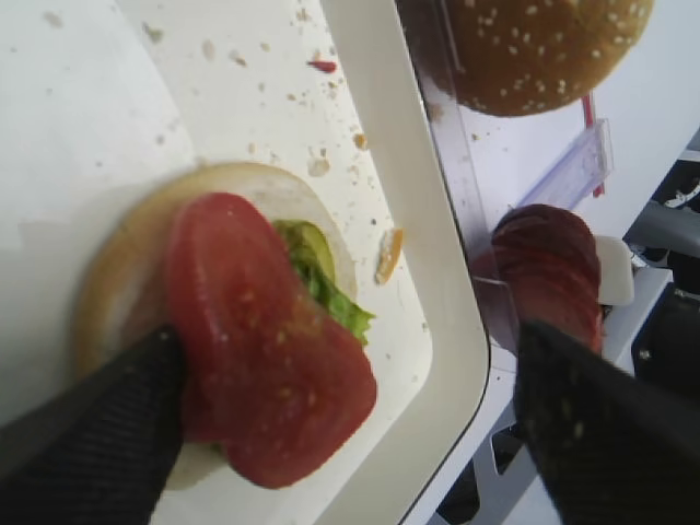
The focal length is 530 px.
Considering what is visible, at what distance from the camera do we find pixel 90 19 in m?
0.129

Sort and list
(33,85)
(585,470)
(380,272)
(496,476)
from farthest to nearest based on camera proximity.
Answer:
(496,476), (380,272), (33,85), (585,470)

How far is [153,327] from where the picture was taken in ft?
0.435

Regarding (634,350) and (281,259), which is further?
(634,350)

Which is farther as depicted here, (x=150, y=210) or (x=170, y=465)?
(x=150, y=210)

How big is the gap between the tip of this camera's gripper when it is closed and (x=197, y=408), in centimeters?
3.8

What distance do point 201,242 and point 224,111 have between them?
54mm

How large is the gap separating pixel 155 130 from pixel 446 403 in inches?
6.57

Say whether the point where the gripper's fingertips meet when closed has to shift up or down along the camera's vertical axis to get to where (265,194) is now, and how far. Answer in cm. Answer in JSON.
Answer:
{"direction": "up", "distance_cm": 4.0}

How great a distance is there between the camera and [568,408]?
9.7cm

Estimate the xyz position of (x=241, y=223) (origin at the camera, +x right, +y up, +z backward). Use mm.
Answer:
(-27, 3, -131)

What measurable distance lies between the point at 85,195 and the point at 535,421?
116mm

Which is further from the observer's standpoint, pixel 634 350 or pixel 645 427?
pixel 634 350

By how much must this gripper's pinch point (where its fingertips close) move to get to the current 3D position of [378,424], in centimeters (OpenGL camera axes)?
(1.1, -5.1, -10.4)

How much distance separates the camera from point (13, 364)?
0.414ft

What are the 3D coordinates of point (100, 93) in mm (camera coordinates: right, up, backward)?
(-62, 35, -133)

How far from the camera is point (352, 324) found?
0.164 metres

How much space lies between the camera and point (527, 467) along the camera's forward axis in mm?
402

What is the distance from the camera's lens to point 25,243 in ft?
0.410

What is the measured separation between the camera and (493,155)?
26.8cm

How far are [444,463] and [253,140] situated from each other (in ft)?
0.492

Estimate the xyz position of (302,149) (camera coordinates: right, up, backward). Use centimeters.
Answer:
(-1.6, 2.9, -17.9)

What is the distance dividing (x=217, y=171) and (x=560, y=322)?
0.150 m

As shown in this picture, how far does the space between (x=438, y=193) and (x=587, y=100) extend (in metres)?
0.184

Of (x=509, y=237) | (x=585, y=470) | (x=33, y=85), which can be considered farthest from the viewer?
(x=509, y=237)

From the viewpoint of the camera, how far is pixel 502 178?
0.276 m

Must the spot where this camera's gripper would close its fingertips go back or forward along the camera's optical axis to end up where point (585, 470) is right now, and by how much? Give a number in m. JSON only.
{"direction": "back", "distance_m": 0.030}
